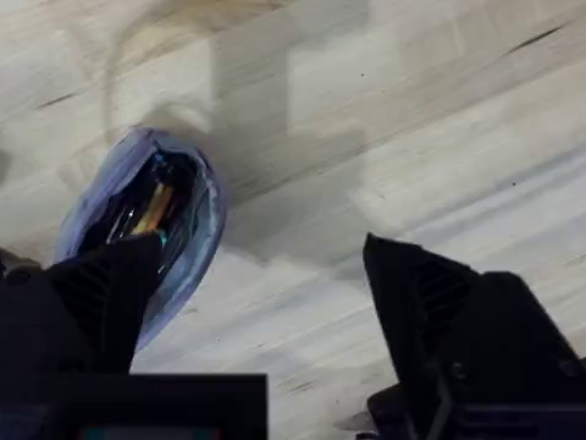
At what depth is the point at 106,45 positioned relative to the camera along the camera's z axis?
332 millimetres

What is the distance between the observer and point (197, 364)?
423 millimetres

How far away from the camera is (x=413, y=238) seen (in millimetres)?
432

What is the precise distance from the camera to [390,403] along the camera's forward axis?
0.467 metres

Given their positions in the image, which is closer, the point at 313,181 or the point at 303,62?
the point at 303,62

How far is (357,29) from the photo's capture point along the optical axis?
36.8 cm

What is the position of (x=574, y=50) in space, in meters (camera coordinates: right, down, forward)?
(0.248, -0.150, 0.412)

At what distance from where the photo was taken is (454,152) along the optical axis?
0.415 metres

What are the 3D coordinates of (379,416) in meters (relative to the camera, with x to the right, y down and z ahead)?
(0.086, 0.199, 0.463)

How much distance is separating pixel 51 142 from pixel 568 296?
517 mm

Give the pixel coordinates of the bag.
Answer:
(139, 226)

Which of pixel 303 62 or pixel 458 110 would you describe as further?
pixel 458 110

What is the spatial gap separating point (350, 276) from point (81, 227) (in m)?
0.248

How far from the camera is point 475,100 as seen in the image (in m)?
0.406

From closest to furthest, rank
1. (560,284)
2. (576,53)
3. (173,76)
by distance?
(173,76)
(576,53)
(560,284)

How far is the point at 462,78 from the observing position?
398 mm

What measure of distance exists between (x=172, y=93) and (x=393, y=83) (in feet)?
0.610

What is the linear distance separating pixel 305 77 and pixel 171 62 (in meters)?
0.109
